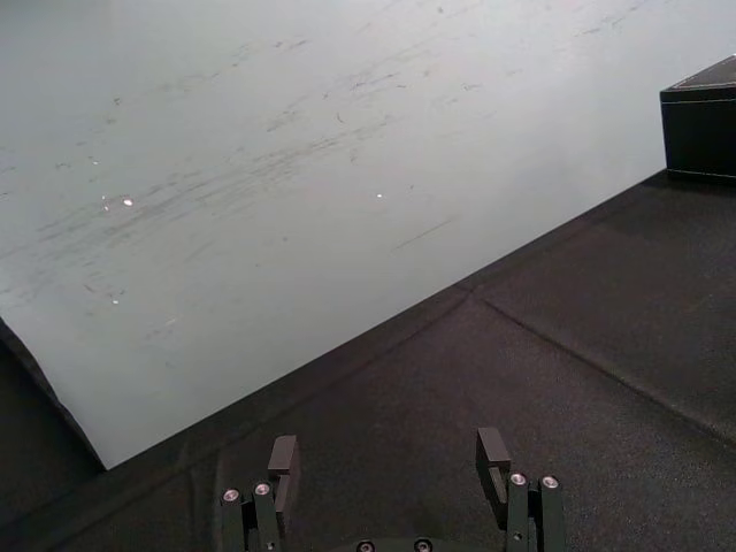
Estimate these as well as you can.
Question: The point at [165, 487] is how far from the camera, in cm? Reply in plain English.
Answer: The distance from the camera to the point at [165, 487] is 47.3 centimeters.

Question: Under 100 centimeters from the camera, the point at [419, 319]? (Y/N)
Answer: Y

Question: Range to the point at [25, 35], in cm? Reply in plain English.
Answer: Along the camera's viewing axis, the point at [25, 35] is 54.5 centimeters out.

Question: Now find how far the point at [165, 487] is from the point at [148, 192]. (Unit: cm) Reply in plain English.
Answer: As the crow flies, the point at [148, 192] to the point at [165, 487] is 35.9 centimeters.

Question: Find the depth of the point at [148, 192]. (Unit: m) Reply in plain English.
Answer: From the viewpoint of this photo, the point at [148, 192] is 0.593 meters away.

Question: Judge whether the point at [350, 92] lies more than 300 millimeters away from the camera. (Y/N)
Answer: Y

